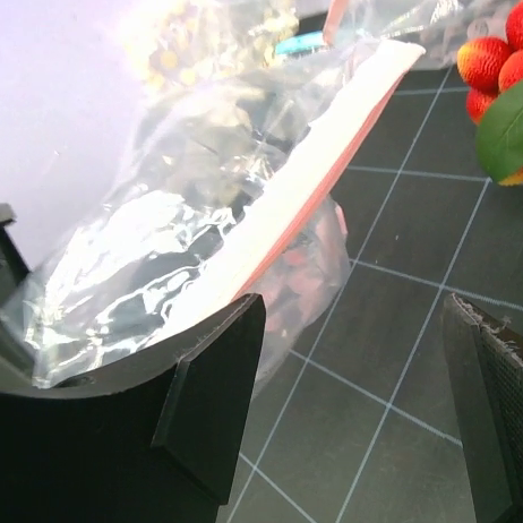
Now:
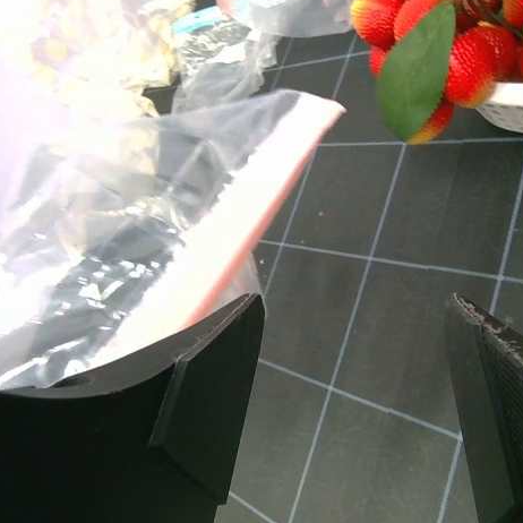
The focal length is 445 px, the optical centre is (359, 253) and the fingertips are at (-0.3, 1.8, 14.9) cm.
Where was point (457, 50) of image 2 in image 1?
out of view
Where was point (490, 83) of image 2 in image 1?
out of view
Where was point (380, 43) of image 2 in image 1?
[482, 88]
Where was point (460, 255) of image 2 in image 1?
out of view
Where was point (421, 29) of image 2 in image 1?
out of view
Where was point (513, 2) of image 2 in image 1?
out of view
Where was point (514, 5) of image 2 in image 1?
out of view
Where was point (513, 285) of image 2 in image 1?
out of view
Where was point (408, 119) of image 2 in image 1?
[504, 162]
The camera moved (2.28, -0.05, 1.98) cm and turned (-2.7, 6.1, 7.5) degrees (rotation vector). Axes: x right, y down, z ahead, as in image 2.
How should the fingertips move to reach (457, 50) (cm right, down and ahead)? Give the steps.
Same point in image 1: out of view, so can't triangulate
Depth by eye ≈ 22.5 cm
Right of the camera = (x − centre x) × depth / focal length = (457 − 359) × 22.5 / 445 = 5.0 cm
Down from the camera = (y − centre y) × depth / focal length = (50 − 253) × 22.5 / 445 = -10.3 cm
Offset = (right, down, depth) − fingertips = (5.0, -10.3, 22.5) − (-0.3, 1.8, 14.9) = (5.3, -12.1, 7.6) cm
If I closed now, would that point be between the fingertips? no
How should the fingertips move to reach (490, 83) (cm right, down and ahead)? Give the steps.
Same point in image 1: out of view, so can't triangulate
Depth by eye ≈ 23.3 cm
Right of the camera = (x − centre x) × depth / focal length = (490 − 359) × 23.3 / 445 = 6.9 cm
Down from the camera = (y − centre y) × depth / focal length = (83 − 253) × 23.3 / 445 = -8.9 cm
Offset = (right, down, depth) − fingertips = (6.9, -8.9, 23.3) − (-0.3, 1.8, 14.9) = (7.2, -10.7, 8.4) cm
If I closed now, would that point be between the fingertips? no
